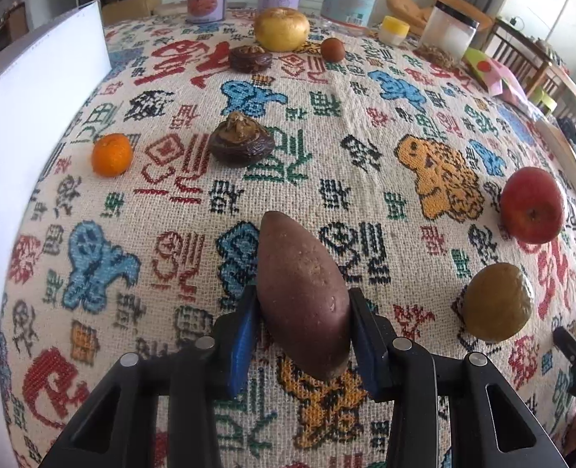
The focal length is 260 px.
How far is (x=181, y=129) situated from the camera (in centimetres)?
17.7

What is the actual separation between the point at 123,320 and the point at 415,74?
1.350ft

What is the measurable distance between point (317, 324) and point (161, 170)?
13.8 centimetres

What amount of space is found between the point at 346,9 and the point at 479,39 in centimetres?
225.5

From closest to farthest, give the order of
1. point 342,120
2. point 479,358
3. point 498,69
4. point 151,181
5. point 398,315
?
point 479,358, point 398,315, point 151,181, point 342,120, point 498,69

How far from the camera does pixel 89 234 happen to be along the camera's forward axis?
0.131 meters

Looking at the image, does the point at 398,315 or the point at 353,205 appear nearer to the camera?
the point at 398,315

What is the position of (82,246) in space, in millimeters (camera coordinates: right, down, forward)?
(-130, 9, 127)

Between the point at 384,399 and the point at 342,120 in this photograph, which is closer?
the point at 384,399

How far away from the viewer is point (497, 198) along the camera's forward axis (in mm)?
188

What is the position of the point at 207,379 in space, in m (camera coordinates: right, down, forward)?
(-0.024, 0.042, 0.064)

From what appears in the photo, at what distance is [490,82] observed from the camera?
294 mm

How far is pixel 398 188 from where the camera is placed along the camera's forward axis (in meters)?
0.172

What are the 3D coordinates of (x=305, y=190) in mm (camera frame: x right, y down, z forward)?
(11, -28, 164)

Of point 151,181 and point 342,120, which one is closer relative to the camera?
point 151,181

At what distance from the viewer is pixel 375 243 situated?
15.1 centimetres

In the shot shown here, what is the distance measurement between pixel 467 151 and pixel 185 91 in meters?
0.283

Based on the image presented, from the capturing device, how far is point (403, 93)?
244 millimetres

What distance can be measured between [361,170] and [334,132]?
0.137 feet

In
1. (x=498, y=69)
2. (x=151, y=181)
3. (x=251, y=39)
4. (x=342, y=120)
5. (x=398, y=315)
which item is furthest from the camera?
(x=498, y=69)

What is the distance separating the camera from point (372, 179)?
172 mm

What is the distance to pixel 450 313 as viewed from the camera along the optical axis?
0.135 m
